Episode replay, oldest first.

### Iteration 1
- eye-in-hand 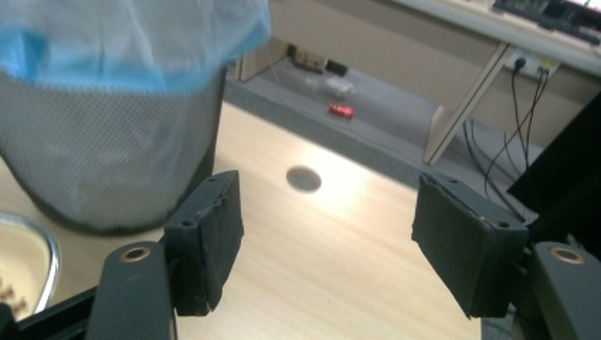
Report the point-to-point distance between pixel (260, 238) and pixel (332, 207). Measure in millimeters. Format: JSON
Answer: {"estimate_mm": 106}
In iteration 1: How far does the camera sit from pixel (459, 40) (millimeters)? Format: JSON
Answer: {"estimate_mm": 1267}

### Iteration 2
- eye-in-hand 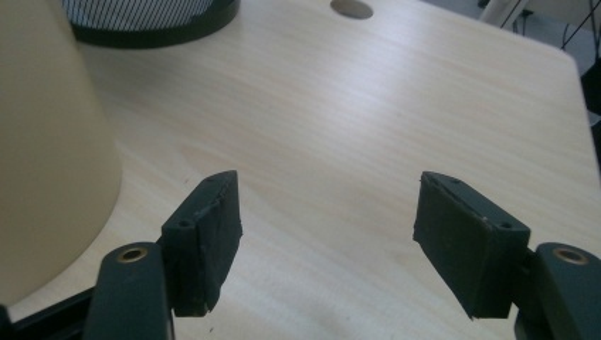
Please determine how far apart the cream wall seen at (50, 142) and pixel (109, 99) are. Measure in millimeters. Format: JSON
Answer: {"estimate_mm": 104}
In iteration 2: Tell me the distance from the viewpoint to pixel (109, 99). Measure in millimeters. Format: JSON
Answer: {"estimate_mm": 211}
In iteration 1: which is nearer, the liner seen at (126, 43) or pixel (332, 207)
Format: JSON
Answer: {"estimate": "liner seen at (126, 43)"}
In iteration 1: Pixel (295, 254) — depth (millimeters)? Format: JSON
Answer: {"estimate_mm": 332}
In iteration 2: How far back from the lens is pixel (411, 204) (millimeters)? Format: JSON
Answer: {"estimate_mm": 192}
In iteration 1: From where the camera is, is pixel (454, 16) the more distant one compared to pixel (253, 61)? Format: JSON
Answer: {"estimate": false}
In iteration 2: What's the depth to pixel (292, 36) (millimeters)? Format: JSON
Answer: {"estimate_mm": 287}
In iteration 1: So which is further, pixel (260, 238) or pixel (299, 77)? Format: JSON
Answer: {"estimate": "pixel (299, 77)"}
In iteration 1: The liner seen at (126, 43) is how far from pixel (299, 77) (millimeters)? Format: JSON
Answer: {"estimate_mm": 1945}
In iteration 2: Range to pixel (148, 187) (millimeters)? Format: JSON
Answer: {"estimate_mm": 176}
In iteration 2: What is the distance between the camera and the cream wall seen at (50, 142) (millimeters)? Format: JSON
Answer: {"estimate_mm": 119}
